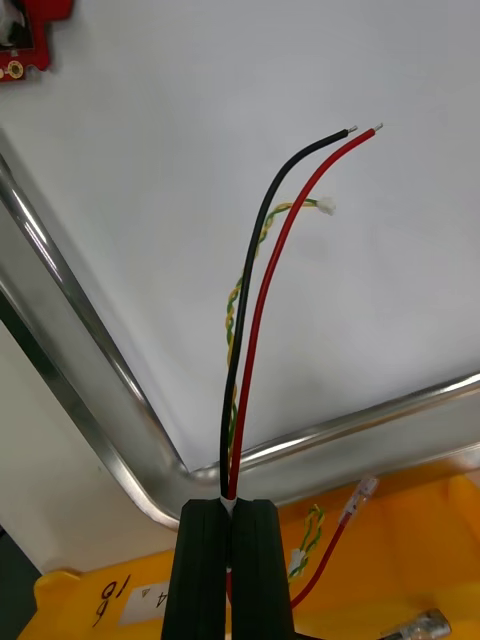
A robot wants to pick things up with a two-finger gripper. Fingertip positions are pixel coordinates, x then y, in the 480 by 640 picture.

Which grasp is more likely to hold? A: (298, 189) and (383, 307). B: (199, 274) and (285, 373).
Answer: B

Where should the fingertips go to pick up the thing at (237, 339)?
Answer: [[237, 271], [271, 360]]

